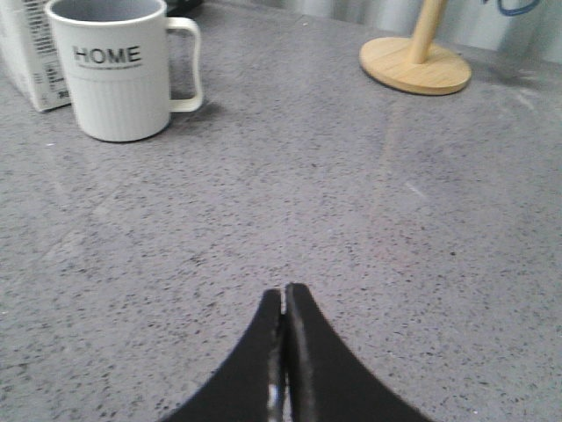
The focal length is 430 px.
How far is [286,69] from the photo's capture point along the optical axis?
0.482 metres

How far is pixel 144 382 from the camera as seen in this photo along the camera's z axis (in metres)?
0.199

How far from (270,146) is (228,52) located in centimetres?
20.2

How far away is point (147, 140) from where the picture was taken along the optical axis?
0.352 m

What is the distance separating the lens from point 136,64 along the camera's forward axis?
307 mm

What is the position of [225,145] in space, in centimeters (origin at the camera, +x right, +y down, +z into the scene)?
(-4.9, -4.7, 35.6)

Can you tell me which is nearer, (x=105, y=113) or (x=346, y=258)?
(x=346, y=258)

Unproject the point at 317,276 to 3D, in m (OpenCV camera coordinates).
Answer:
(0.020, 0.044, 0.255)

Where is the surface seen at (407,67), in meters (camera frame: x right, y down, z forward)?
(0.133, -0.146, 0.468)

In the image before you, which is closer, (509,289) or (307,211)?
(509,289)

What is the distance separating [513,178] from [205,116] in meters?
0.266

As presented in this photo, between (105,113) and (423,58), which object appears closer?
(105,113)

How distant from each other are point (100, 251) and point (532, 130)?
393 millimetres

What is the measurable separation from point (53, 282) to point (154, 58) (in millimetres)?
171

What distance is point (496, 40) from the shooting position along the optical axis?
22.57 inches

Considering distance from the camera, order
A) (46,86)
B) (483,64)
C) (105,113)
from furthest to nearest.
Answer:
(483,64)
(46,86)
(105,113)

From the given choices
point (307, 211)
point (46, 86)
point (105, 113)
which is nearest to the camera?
point (307, 211)

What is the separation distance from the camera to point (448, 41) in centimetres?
58.3

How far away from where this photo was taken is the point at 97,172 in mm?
314

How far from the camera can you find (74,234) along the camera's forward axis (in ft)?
0.875

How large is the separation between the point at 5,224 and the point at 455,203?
0.304 meters

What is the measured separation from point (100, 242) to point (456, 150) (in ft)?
0.962

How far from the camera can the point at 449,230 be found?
29.7 cm
